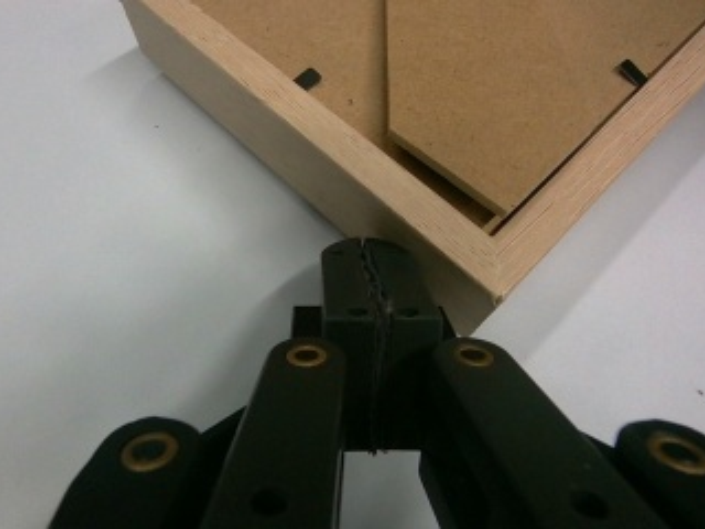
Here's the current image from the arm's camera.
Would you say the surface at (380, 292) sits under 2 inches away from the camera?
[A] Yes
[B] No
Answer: [B]
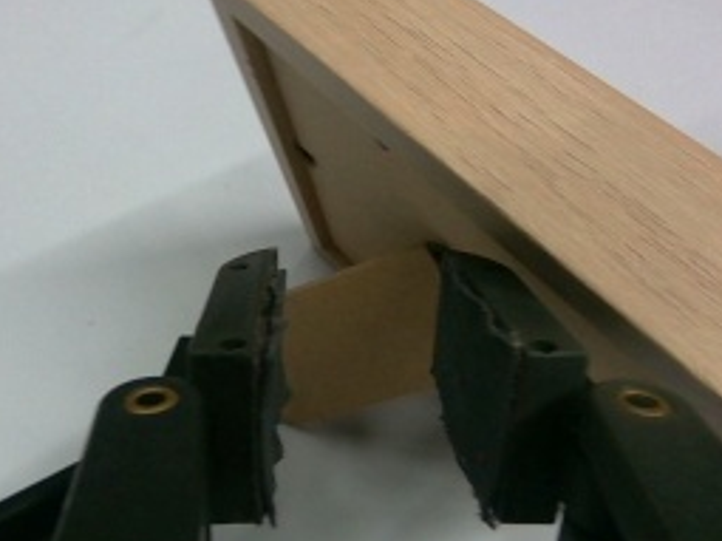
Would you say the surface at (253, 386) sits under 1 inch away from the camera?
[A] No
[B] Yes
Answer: [A]
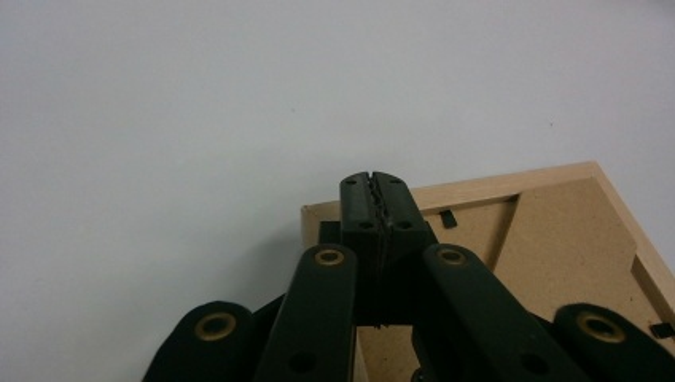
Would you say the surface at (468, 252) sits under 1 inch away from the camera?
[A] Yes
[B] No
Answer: [B]
